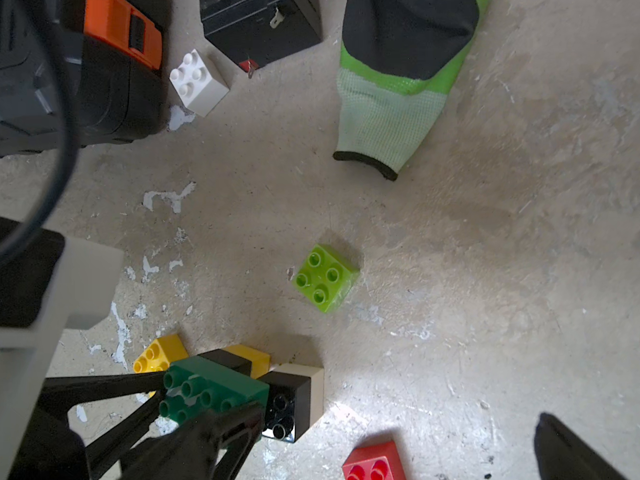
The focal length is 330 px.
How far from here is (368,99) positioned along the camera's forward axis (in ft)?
0.69

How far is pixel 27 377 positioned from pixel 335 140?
0.642 ft

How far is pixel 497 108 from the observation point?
7.67 inches

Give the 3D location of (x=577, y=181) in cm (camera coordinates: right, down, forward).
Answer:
(15.0, -3.2, 17.3)

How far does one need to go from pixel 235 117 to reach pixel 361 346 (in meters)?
0.20

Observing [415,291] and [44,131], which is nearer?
[415,291]

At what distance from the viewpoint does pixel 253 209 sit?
27.2 cm

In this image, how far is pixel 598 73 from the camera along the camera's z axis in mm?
171

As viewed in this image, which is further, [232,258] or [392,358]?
[232,258]

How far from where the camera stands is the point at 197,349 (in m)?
0.29

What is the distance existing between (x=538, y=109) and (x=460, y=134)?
47mm

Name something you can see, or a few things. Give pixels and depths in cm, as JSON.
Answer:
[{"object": "white brick", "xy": [197, 81], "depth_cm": 27.5}, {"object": "unfinished giraffe", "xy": [289, 401], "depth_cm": 20.3}]

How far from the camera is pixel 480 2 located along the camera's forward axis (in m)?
0.19

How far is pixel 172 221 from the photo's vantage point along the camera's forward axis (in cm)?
30.9

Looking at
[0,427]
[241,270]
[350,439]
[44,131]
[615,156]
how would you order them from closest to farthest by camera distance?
[0,427] → [615,156] → [350,439] → [241,270] → [44,131]

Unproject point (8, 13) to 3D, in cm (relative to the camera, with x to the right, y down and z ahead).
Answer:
(-22.4, -15.4, 28.1)

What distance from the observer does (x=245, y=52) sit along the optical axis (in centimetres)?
25.7

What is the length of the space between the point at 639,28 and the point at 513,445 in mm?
235
